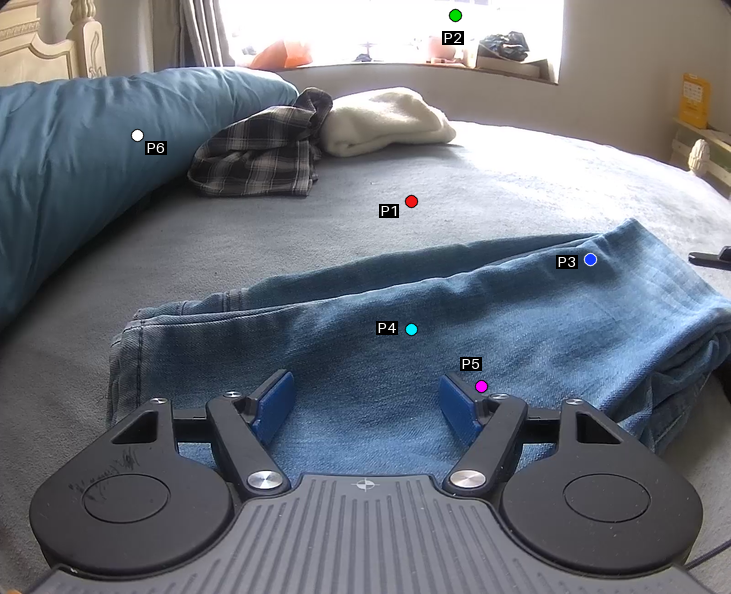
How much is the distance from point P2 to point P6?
~202.9 cm
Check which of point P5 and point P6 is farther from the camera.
point P6
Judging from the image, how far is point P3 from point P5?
~16.2 cm
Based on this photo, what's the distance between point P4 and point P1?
~22.0 cm
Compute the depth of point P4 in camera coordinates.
~17.9 cm
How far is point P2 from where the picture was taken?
~142.7 cm
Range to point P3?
~22.8 cm
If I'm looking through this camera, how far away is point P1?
~35.9 cm
